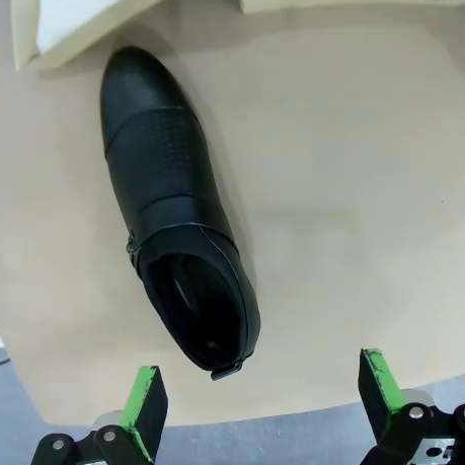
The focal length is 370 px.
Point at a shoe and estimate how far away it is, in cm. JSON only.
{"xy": [215, 310], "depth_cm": 26.1}
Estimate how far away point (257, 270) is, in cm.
34.2
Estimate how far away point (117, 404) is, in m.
0.387
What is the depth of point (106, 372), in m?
0.374
